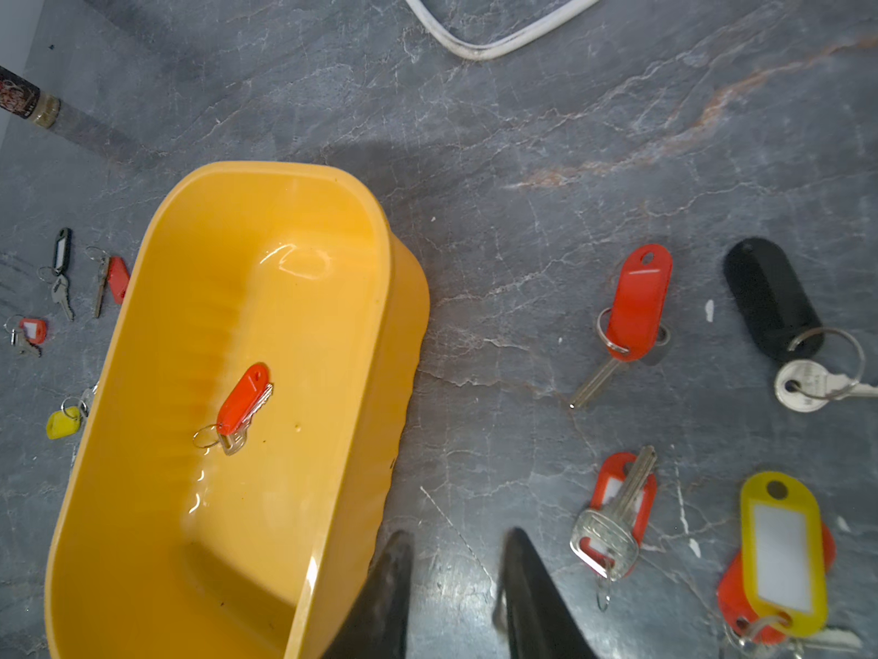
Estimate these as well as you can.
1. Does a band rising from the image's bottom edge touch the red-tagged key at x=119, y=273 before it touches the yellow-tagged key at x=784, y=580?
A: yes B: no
B
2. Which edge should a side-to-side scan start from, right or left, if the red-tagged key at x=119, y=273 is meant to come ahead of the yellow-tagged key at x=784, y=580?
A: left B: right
A
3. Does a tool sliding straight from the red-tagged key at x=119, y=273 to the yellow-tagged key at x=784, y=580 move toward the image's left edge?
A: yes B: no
B
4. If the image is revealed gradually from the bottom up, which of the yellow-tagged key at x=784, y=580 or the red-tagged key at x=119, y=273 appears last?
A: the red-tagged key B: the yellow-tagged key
A
